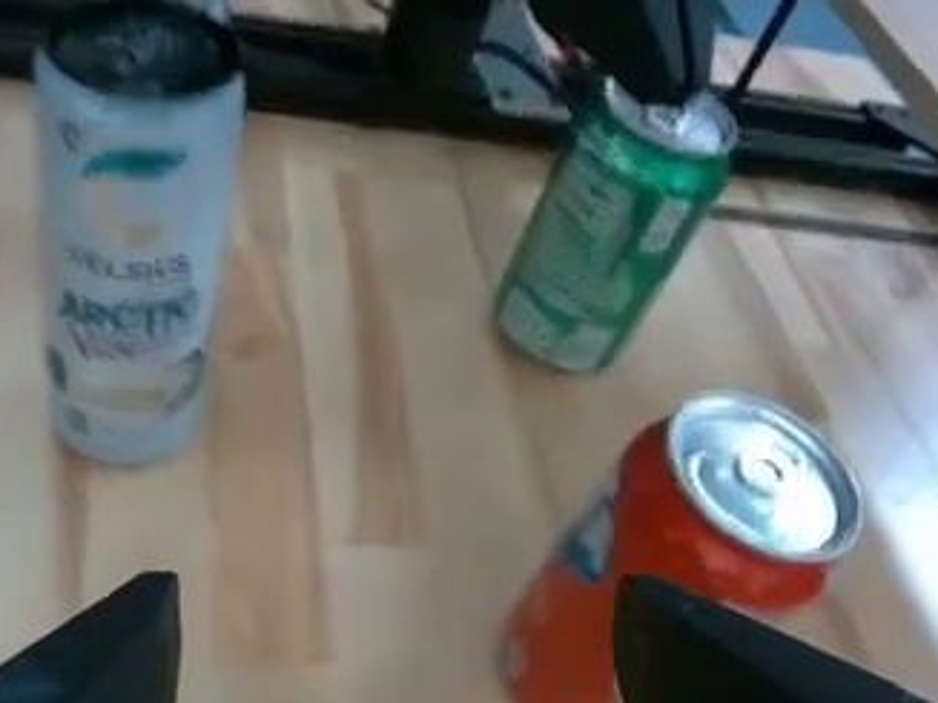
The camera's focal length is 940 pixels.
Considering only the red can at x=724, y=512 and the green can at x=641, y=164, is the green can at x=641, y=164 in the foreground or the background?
The background
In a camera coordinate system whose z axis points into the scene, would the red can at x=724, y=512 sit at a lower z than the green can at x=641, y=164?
Yes
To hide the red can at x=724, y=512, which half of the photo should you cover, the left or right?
Right
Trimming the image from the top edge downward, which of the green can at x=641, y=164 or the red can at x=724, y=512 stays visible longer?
The red can
